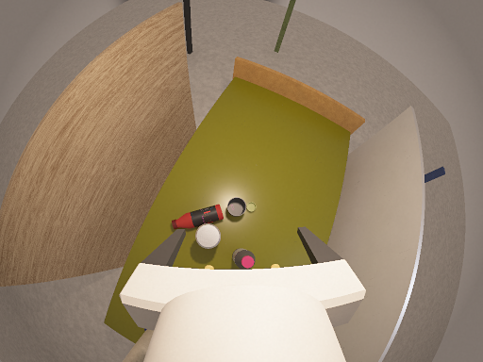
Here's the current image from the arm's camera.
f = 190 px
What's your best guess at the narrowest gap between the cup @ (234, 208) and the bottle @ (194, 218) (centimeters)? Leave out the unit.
1.8
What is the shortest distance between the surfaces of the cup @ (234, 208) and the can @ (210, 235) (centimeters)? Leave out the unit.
6.0
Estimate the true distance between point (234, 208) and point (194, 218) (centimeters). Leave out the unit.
13.5
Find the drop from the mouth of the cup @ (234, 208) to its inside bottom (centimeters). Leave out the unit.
4.6
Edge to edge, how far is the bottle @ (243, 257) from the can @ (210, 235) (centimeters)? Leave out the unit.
5.7
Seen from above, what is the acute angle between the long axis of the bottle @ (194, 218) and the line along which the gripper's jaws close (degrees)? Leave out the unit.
17
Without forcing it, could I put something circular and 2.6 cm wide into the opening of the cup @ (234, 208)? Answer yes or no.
yes
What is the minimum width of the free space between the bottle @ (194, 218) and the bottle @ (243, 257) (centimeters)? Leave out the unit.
10.5
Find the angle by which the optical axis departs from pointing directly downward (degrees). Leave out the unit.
19
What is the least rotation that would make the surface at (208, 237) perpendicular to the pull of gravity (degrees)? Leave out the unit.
0
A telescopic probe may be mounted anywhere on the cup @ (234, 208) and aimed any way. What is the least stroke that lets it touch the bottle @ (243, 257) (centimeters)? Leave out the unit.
10.0
